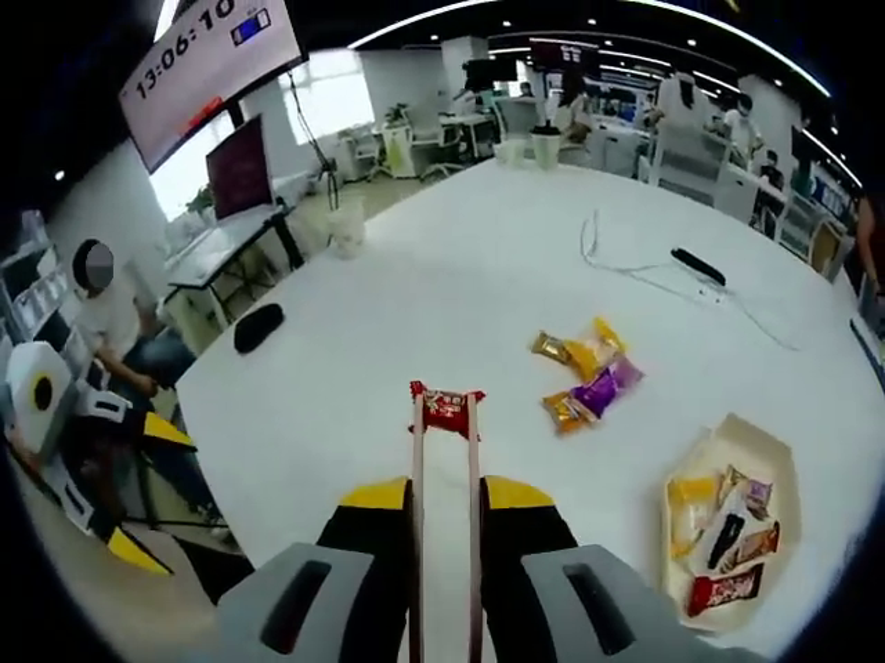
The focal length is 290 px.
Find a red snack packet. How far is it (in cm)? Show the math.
Location: (444, 406)
Edge pixels: (441, 429), (447, 390)
Size in pixels = sqrt((447 - 441)**2 + (429 - 390)**2) = 39 px
Real size ~ 2.1 cm
Distance = focal length * real size / size in pixels = 290 * 2.1 / 39 = 15.6 cm
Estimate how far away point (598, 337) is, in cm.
28.6
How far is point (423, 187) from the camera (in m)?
2.98
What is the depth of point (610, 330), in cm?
29.0
